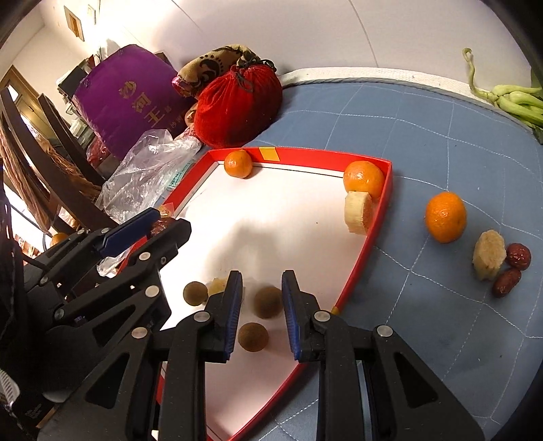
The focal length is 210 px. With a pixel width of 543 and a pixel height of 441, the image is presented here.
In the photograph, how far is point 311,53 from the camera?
29.2 cm

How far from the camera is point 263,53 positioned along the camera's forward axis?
0.35m

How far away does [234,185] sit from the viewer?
0.851ft

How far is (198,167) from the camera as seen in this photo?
0.30 m

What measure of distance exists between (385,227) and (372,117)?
5.44 inches

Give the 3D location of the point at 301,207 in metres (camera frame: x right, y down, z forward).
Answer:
(0.036, -0.013, 0.185)

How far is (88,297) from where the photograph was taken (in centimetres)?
7.1

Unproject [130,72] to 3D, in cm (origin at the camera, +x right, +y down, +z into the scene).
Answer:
(-29.7, -34.1, 31.4)

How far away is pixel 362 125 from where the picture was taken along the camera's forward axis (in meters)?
0.19

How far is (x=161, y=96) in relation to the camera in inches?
15.46

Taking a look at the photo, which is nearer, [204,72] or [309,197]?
[309,197]

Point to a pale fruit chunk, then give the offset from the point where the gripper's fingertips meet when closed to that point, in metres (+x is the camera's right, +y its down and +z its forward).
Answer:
(358, 212), offset (0.063, -0.043, -0.003)

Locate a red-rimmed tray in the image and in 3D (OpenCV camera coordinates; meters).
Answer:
(322, 158), at (0.058, -0.060, 0.182)

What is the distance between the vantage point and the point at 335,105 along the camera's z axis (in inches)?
9.23

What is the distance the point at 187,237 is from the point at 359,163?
0.14 m

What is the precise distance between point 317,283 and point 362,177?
8.3cm

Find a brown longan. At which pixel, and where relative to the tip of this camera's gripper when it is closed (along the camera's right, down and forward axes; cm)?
[268,302], offset (0.4, 2.1, 1.3)

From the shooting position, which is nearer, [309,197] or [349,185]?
[349,185]

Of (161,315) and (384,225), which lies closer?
(161,315)

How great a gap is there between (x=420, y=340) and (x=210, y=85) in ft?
1.34
